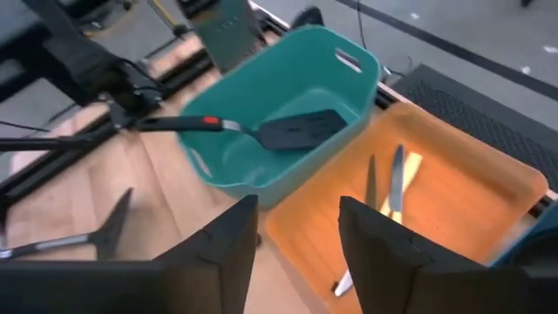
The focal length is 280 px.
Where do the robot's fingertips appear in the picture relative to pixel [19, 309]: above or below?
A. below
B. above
B
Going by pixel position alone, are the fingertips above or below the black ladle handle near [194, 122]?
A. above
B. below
B
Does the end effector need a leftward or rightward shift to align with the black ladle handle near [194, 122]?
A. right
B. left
B
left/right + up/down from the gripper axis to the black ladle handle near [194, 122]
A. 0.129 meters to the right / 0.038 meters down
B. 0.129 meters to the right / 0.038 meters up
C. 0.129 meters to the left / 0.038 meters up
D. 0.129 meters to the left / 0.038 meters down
D
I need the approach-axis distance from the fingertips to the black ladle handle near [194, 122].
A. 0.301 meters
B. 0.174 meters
A
